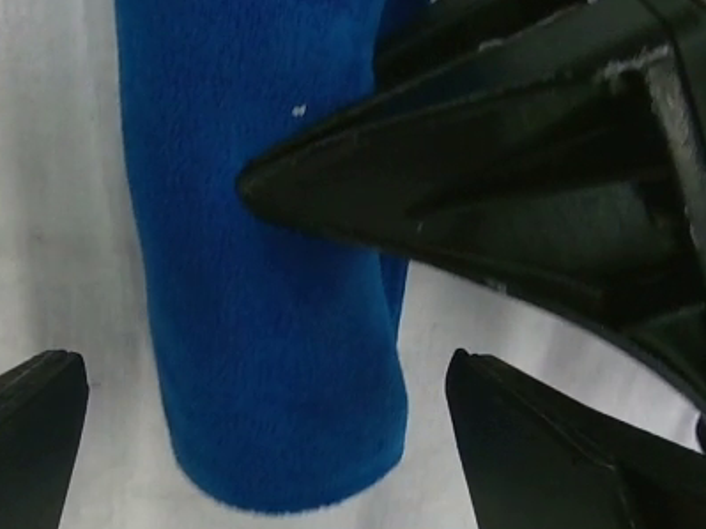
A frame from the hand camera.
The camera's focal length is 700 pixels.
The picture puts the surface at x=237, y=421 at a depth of 0.16 meters.
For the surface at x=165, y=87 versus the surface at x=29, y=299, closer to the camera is the surface at x=165, y=87.
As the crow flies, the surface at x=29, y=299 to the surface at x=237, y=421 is 0.07 meters.
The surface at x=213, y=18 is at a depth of 0.13 meters.
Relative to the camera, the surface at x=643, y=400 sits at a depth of 0.27 meters.
